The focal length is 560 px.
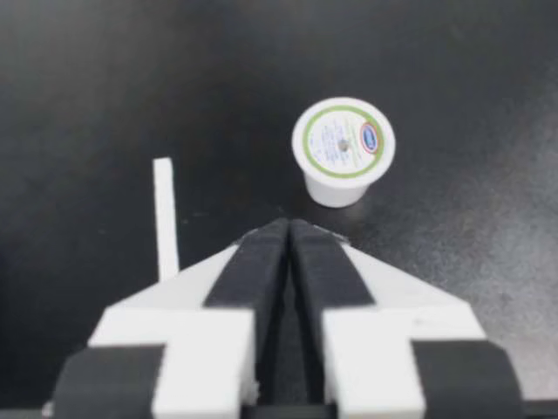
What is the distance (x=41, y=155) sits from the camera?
1.030 feet

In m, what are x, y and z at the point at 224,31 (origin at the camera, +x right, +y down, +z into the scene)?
(-0.045, -0.108, 0.345)

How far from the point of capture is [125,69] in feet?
1.10

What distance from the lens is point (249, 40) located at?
0.34m

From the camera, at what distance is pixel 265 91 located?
329mm

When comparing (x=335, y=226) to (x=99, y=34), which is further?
(x=99, y=34)

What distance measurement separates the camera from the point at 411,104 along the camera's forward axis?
32.5 cm

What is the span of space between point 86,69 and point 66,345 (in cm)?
16.4

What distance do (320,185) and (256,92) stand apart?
0.09m

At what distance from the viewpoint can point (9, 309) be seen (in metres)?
0.28

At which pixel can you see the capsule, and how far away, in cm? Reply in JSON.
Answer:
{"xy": [342, 148], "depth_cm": 27.4}

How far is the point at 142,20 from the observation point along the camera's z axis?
349 millimetres

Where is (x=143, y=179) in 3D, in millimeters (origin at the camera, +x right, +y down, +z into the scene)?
(-85, -15, 308)

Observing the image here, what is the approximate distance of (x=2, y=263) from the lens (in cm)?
29.1

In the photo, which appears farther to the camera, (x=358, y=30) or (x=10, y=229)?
(x=358, y=30)

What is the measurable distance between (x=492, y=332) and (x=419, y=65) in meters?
0.16

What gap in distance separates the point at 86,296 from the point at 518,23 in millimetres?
299

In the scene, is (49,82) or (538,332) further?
(49,82)
